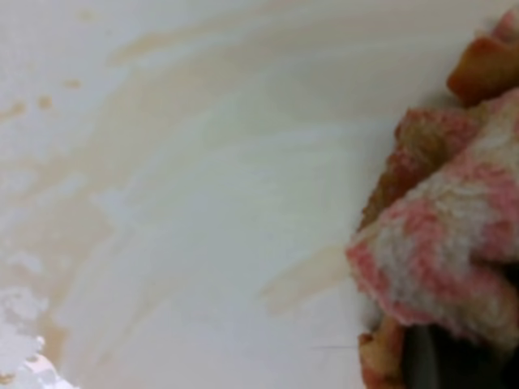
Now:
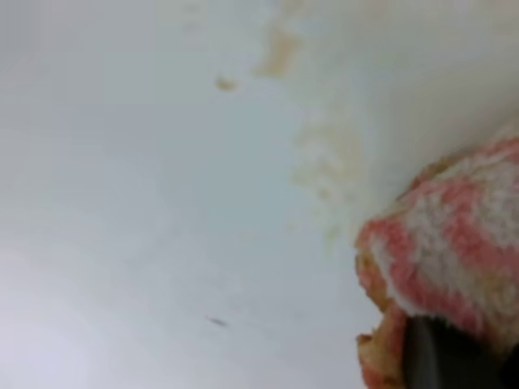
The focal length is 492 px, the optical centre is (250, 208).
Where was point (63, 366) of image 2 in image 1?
out of view
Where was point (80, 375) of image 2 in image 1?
out of view
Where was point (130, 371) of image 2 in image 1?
out of view
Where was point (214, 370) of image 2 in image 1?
out of view
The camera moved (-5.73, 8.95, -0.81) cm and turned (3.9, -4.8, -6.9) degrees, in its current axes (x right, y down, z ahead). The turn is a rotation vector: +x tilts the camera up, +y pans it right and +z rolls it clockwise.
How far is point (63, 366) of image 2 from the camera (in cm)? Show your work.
Match in image 1: out of view, so can't triangulate
Estimated depth ≈ 20.1 cm
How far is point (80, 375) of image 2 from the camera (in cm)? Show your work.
Match in image 1: out of view, so can't triangulate
Estimated depth ≈ 20.0 cm
